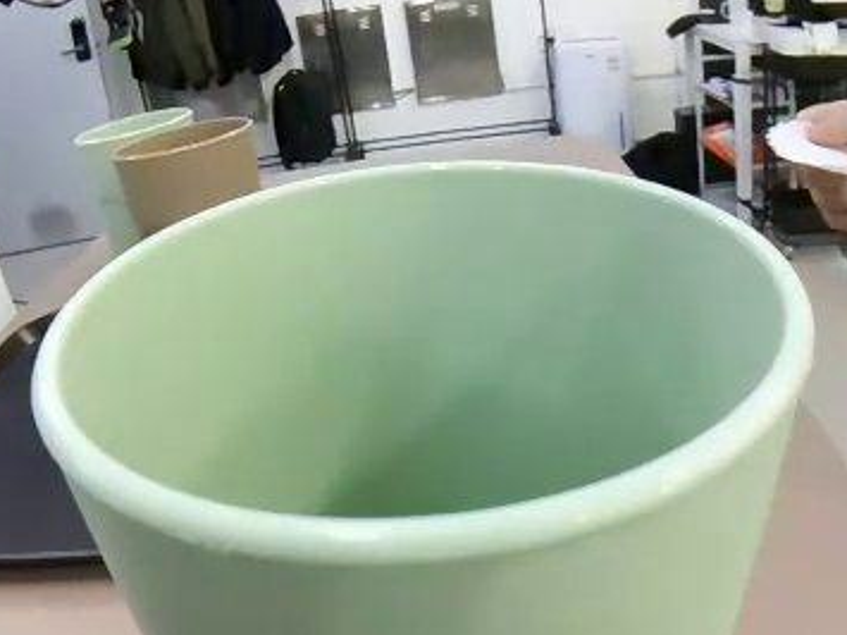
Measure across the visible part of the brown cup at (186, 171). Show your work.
Real span ≈ 7.8 cm
Opposite edges: (126, 194), (253, 146)
Apparent span = sqrt((253 - 126)^2 + (194 - 146)^2) = 136 px
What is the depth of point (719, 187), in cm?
335.9
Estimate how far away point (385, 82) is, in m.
4.115
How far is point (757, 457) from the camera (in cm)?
7.0
